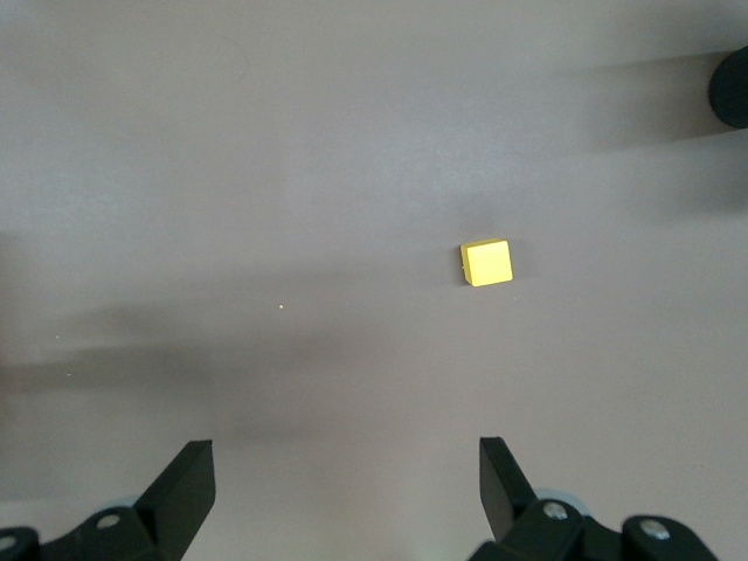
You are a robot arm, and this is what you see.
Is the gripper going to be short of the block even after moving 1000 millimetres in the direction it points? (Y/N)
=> N
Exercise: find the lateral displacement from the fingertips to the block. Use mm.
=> right: 146 millimetres
